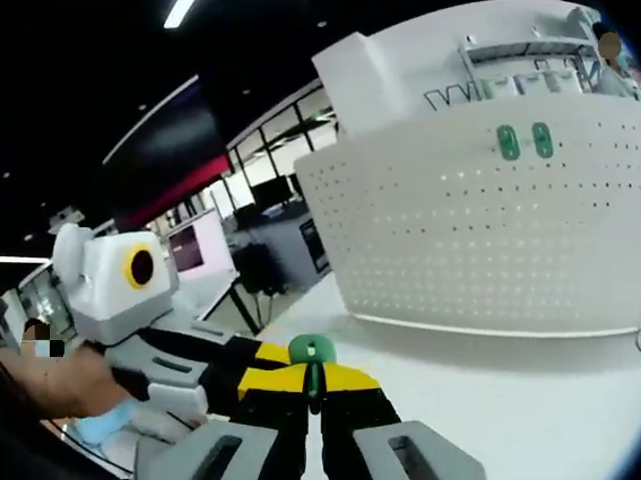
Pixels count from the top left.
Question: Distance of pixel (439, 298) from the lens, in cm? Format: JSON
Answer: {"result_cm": 37.5}

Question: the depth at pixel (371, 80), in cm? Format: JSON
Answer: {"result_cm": 218.8}

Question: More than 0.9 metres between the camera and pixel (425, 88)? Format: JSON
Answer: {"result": true}

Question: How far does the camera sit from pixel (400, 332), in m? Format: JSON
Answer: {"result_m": 0.436}

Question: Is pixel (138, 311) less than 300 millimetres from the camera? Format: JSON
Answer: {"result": true}

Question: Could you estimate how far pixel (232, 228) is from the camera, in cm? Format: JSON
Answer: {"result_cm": 317.8}

